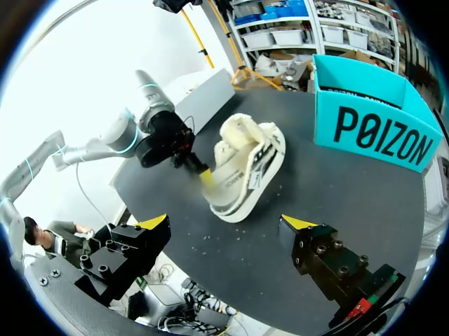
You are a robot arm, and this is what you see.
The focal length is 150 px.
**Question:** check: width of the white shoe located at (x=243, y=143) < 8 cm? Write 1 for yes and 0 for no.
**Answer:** 0

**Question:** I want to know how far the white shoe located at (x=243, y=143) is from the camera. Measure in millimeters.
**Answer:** 316

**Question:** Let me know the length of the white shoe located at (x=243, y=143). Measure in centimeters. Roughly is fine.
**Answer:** 19

